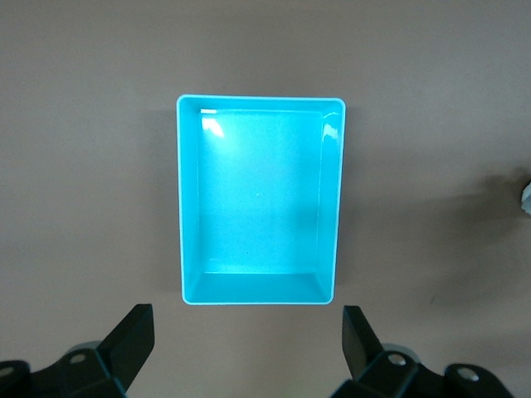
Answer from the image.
Q1. Check whether the end effector's approach axis comes within 2 inches of the blue container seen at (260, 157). Return a boolean.
A1. False

Q2. How much farther forward along the gripper's pointing direction is the blue container than the fingertips (inches)? Roughly is fine. Reply in plain English.
A2. 16 inches.

